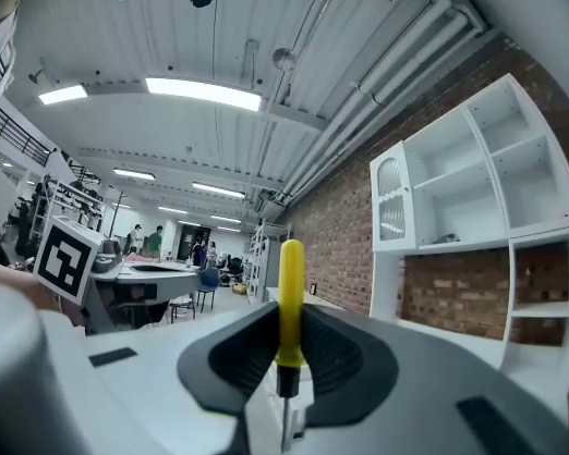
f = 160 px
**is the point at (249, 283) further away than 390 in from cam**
No

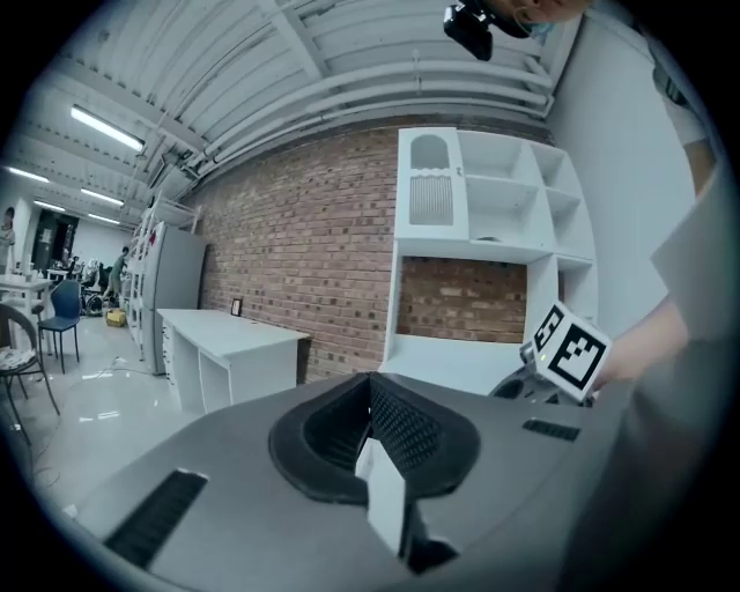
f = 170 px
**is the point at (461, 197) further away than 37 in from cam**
No

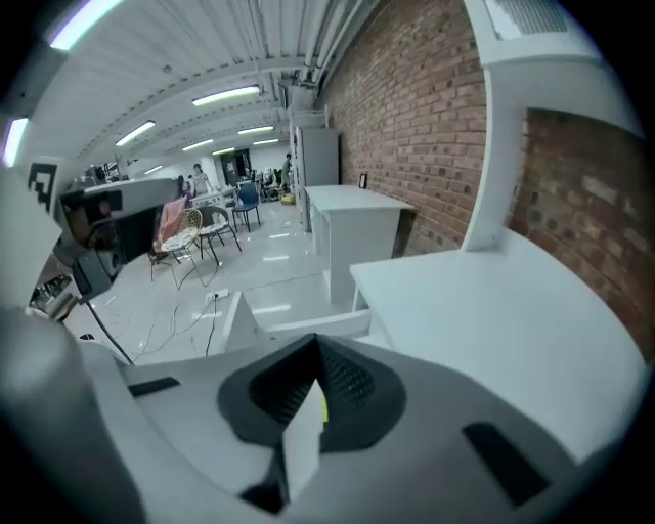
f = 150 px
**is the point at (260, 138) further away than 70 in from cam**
Yes

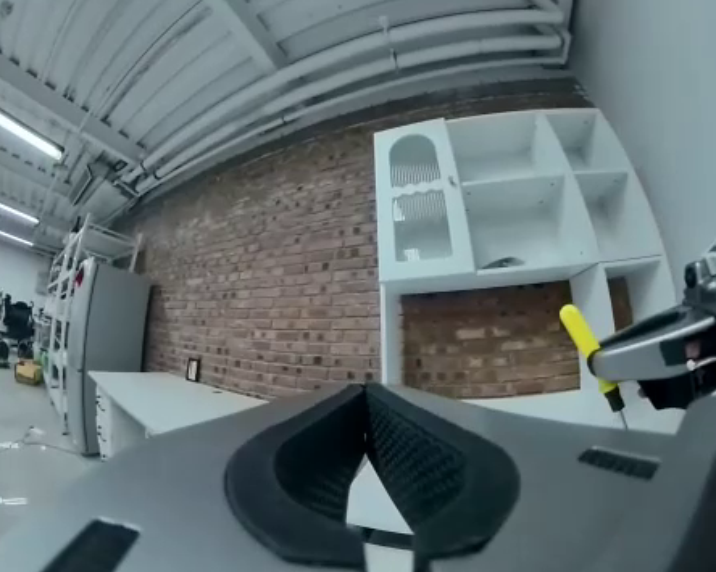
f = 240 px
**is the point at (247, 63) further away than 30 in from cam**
Yes

